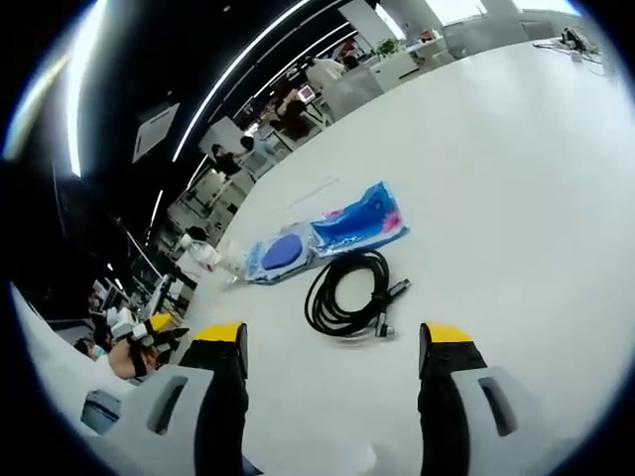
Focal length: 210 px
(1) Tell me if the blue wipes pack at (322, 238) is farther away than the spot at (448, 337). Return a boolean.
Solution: True
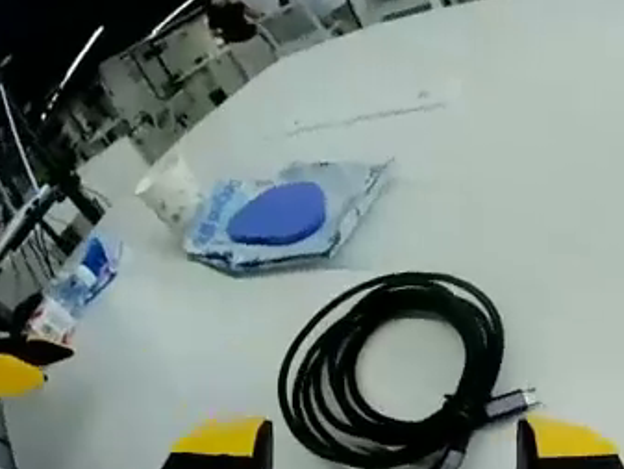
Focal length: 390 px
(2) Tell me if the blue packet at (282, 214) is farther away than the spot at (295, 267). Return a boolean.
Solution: True
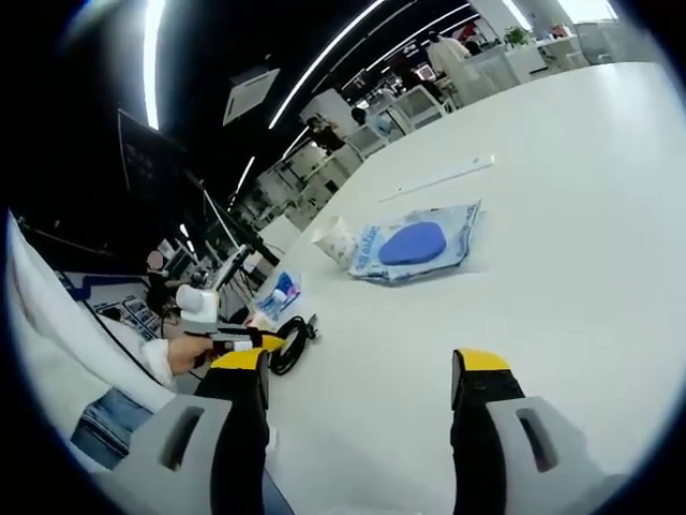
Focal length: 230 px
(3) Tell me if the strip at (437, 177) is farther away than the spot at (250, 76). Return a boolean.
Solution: False
